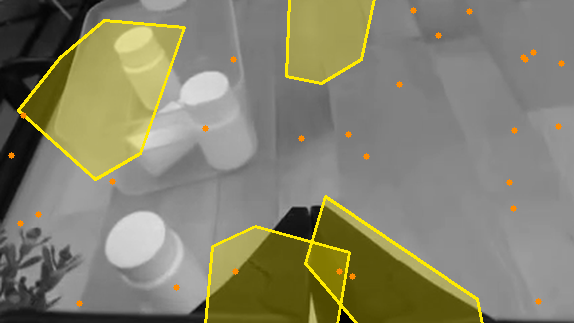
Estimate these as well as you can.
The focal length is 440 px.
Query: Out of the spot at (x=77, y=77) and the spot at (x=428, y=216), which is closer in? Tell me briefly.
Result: The spot at (x=428, y=216), I think.
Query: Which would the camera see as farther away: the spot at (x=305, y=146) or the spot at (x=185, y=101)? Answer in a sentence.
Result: The spot at (x=305, y=146) is the more distant one.
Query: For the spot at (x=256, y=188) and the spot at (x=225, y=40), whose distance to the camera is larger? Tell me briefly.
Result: Looks like the spot at (x=225, y=40).
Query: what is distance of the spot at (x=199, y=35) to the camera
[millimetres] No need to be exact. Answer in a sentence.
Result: I'd say 474 mm.
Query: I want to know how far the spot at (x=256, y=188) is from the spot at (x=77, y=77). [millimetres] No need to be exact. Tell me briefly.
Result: Best guess: 171 mm.
